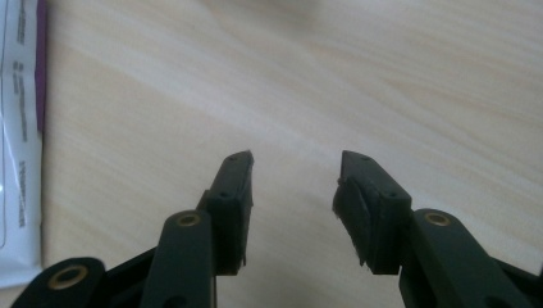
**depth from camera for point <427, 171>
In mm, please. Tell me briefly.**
Looking through the camera, point <427, 171> is about 142 mm away.

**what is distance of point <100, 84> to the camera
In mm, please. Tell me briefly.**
Measured from the camera, point <100, 84> is 166 mm away.

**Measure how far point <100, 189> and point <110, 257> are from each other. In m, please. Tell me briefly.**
The distance of point <100, 189> from point <110, 257> is about 0.036 m.

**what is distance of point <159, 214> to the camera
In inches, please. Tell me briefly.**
Seen from the camera, point <159, 214> lies at a depth of 5.7 in.

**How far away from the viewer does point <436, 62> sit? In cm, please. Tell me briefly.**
Seen from the camera, point <436, 62> lies at a depth of 15.8 cm.

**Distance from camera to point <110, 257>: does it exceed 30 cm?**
No

